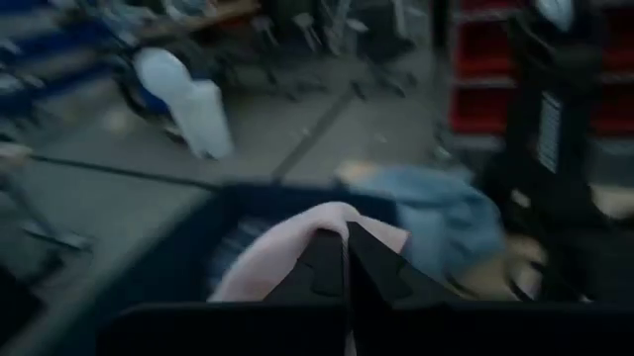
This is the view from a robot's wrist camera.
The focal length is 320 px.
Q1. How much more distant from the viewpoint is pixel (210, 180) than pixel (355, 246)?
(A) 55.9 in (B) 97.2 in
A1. B

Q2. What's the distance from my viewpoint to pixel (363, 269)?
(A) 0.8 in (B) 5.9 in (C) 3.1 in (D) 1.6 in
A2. C

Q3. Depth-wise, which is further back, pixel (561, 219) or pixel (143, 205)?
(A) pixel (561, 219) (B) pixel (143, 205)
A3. B

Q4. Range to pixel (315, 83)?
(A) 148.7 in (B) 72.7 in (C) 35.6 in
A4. A

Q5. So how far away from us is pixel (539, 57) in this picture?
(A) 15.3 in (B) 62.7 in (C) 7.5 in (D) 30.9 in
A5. A

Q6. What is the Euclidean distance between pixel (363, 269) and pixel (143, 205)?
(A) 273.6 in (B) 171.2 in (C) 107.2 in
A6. C

